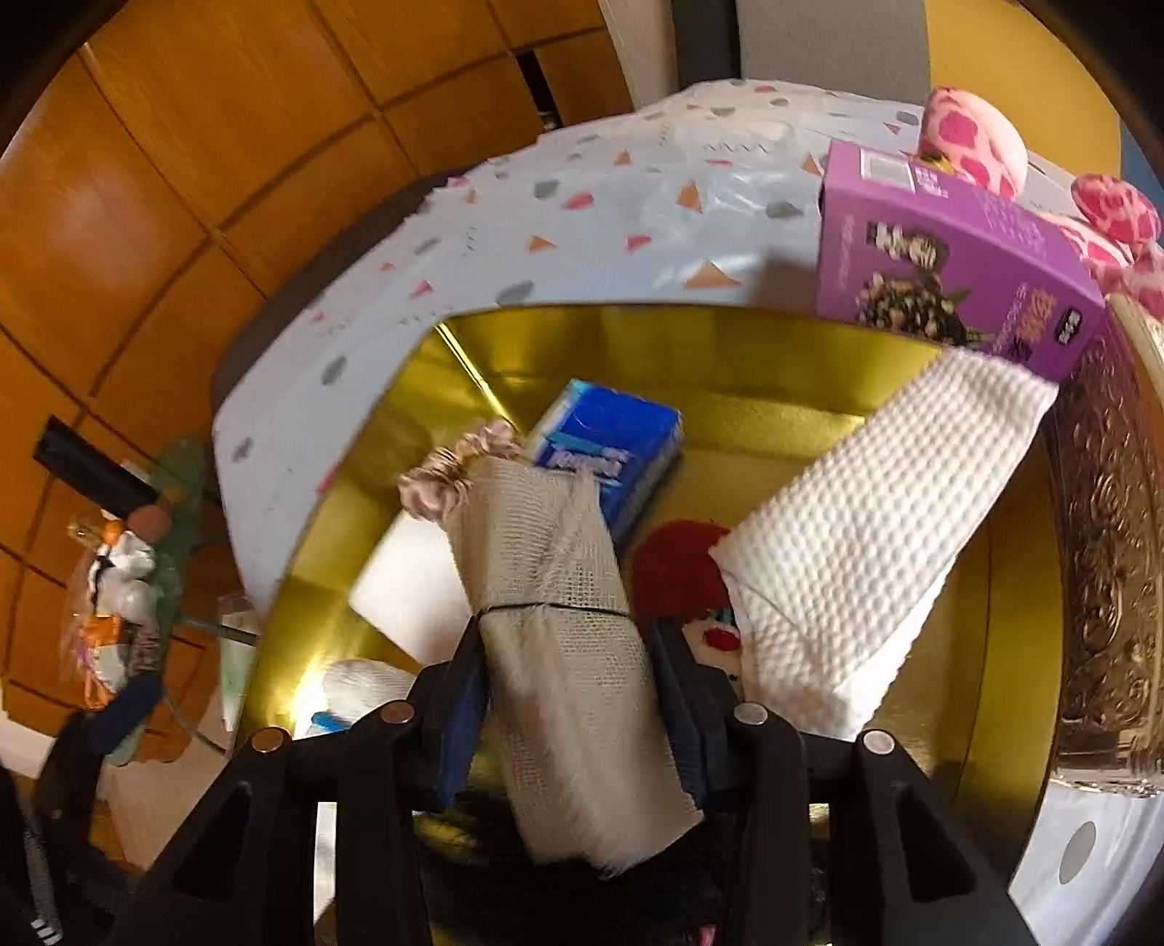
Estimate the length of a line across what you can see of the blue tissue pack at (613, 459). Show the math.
Actual size ≈ 5.4 cm
Edge pixels: (543, 417), (657, 486)
Size in pixels = √((657 − 543)² + (486 − 417)²) = 133 px
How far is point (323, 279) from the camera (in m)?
0.490
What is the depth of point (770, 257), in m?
0.224
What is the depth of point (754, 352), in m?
0.164
